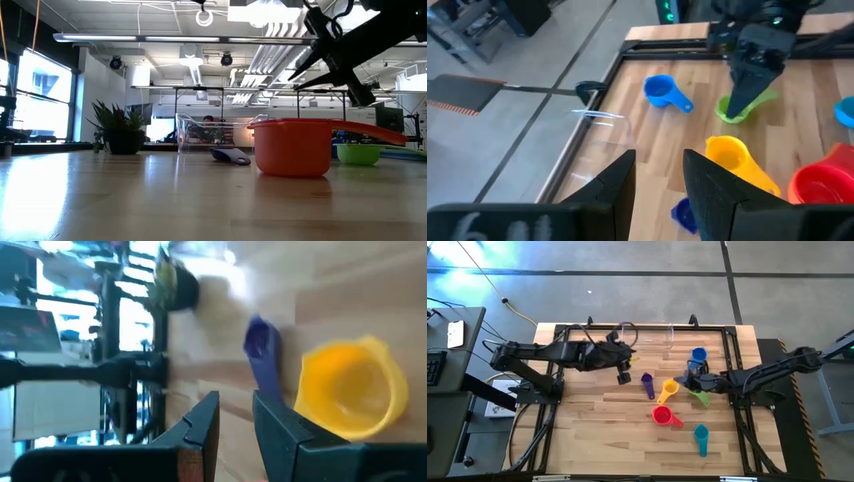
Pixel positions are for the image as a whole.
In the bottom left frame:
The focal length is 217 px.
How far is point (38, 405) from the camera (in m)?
2.140
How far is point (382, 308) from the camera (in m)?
0.176
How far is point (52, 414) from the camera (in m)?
2.205
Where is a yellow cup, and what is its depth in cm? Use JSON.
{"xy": [350, 392], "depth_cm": 19.2}
